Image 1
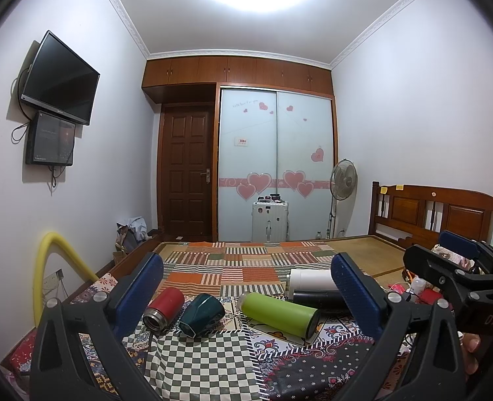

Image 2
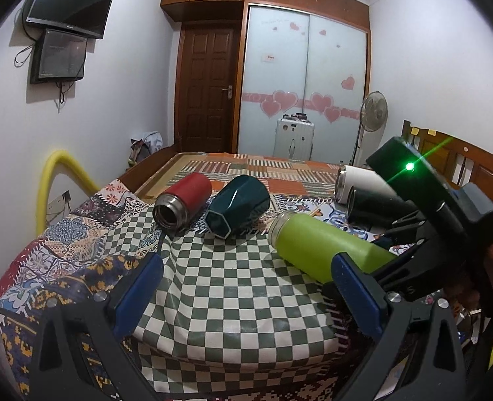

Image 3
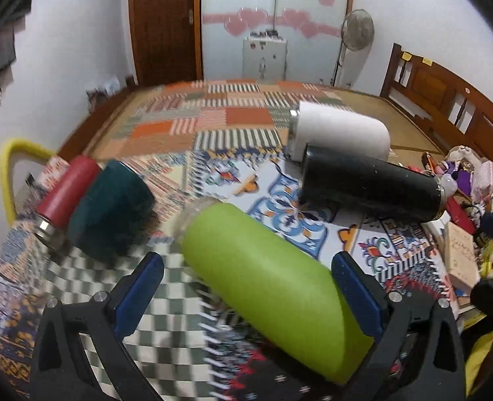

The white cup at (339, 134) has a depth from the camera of 212 mm.
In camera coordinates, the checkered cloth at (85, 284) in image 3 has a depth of 147 mm.
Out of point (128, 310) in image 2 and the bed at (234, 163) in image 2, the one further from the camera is the bed at (234, 163) in image 2.
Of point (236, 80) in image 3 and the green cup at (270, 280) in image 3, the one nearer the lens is the green cup at (270, 280) in image 3.
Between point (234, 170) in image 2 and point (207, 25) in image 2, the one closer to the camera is point (234, 170) in image 2.
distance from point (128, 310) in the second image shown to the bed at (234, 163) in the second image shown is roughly 1199 mm
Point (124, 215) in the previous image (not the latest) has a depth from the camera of 497 mm.
